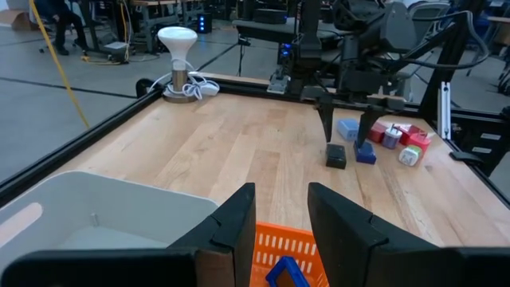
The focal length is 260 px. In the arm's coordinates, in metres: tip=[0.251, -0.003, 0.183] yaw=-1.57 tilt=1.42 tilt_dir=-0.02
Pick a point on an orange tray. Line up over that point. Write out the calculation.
Orange tray: at (280, 240)
Spot straight below the gripper: below the image
Gap right in the image ≈ 0.028 m
Gap up in the image ≈ 0.105 m
Image right, in the arm's axes = (cos(yaw), sin(yaw)) = (cos(-1.57), sin(-1.57)) = (0.001, -1.000)
Image up, in the arm's axes = (-sin(yaw), cos(yaw)) = (1.000, 0.001)
Move = gap right · image right + gap up · image up = 0.028 · (0.001, -1.000) + 0.105 · (1.000, 0.001) = (0.105, -0.028) m
Goal = tip + move = (0.251, -0.003) + (0.105, -0.028) = (0.356, -0.031) m
Length of the move = √(0.105² + (-0.028)²) = 0.109 m
Lined up already (within 0.02 m)? 0.109 ≥ 0.02, so no
